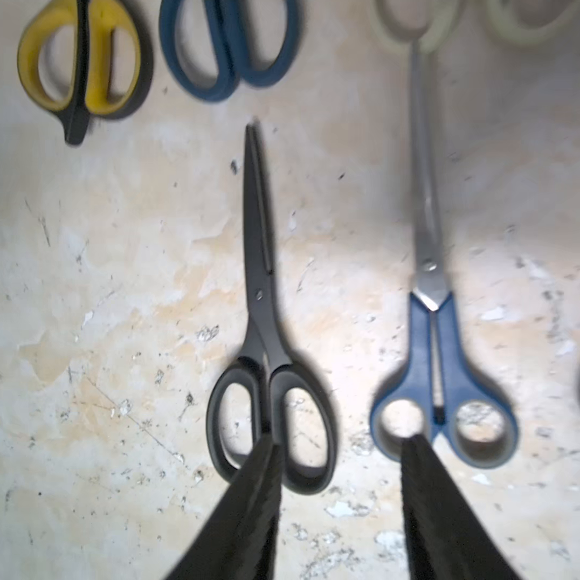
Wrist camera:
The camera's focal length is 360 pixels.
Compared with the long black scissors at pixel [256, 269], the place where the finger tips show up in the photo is lower.
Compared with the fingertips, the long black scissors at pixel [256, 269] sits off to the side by 3.3cm to the left.
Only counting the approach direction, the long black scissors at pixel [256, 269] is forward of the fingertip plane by 9.5cm.
